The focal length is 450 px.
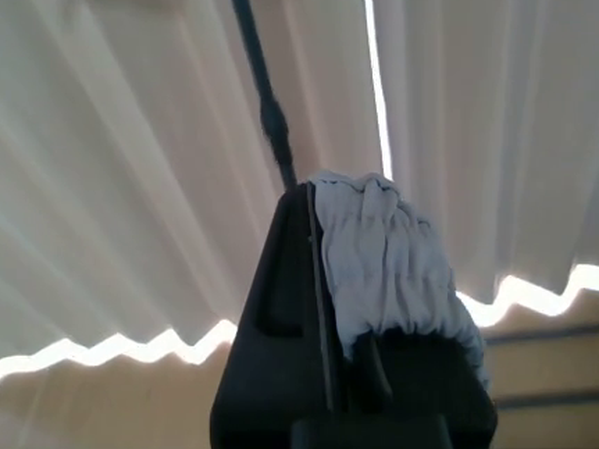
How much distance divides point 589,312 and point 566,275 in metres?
0.13

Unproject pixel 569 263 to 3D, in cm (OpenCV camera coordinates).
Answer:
(63.6, 9.1, 107.3)

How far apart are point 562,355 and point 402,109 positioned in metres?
0.76

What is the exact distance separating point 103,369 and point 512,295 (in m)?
1.17

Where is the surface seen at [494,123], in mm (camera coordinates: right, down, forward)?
(342, -179, 796)

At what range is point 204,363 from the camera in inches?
50.32

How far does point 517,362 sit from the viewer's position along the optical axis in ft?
3.63

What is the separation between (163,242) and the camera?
3.434 feet

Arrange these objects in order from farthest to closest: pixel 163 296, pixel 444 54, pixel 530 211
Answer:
pixel 163 296, pixel 530 211, pixel 444 54

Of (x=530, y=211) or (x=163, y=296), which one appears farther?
(x=163, y=296)

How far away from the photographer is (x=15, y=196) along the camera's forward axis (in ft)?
2.99

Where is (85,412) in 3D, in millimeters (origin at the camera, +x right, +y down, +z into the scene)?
(-596, 523, 1249)

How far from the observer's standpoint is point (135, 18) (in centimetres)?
65.5

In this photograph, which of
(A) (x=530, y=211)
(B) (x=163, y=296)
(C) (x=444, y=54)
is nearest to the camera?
(C) (x=444, y=54)

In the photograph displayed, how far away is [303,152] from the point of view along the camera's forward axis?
877 millimetres

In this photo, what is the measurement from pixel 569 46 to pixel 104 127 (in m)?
0.80

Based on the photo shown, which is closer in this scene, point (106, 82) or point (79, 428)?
point (106, 82)

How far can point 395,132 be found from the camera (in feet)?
2.65

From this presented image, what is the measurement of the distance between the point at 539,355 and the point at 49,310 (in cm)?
126.2

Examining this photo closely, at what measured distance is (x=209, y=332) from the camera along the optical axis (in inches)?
51.64

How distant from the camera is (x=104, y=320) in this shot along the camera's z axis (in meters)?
1.24

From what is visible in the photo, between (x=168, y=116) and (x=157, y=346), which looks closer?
(x=168, y=116)

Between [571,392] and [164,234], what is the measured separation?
3.269ft
